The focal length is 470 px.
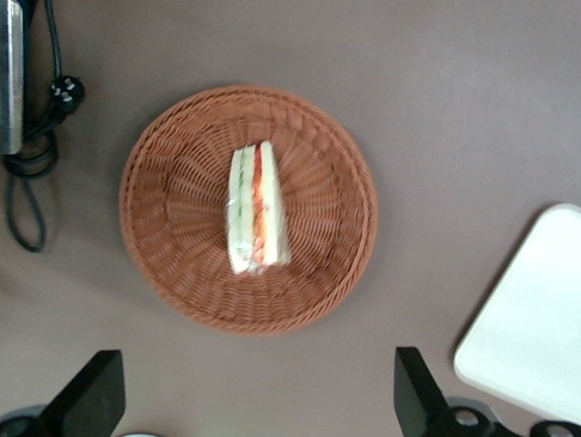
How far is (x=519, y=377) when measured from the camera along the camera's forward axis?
619mm

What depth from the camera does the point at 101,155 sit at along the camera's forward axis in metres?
0.580

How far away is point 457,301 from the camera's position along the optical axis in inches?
23.49

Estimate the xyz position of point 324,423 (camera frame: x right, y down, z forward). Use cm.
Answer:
(4.9, 28.9, 66.4)

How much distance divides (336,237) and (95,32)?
37.0 centimetres

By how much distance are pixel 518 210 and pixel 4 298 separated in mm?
682

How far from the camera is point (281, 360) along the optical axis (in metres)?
0.642

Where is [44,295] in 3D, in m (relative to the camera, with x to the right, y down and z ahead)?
(-0.327, 0.102, 0.642)

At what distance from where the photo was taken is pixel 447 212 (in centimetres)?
56.5

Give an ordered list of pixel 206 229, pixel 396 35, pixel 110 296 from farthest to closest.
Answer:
pixel 110 296, pixel 206 229, pixel 396 35

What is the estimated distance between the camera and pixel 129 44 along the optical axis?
540 millimetres

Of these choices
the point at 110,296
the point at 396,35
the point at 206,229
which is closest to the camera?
the point at 396,35

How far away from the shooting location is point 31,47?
55.0 centimetres

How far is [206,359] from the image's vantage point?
25.59 inches

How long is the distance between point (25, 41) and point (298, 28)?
30.8 centimetres

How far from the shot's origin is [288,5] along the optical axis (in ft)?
1.684

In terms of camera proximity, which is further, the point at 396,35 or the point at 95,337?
the point at 95,337

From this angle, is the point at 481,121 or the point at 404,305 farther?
the point at 404,305

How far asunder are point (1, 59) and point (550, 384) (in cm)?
75.4

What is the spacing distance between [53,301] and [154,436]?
242 millimetres

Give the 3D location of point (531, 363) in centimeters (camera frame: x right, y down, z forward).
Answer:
(32.5, 19.6, 61.1)

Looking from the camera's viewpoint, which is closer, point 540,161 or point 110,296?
point 540,161

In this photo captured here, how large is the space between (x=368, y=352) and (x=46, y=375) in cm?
45.2
